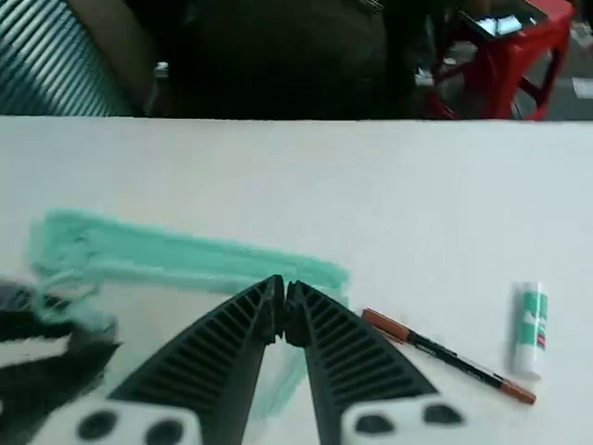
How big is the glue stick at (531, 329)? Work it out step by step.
Real span ≈ 8.1 cm
Endpoints: (527, 378), (536, 283)
Apparent span = sqrt((536 - 527)^2 + (378 - 283)^2) = 95 px
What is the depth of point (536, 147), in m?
0.44
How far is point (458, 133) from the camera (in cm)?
45.8
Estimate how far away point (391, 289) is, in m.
0.37
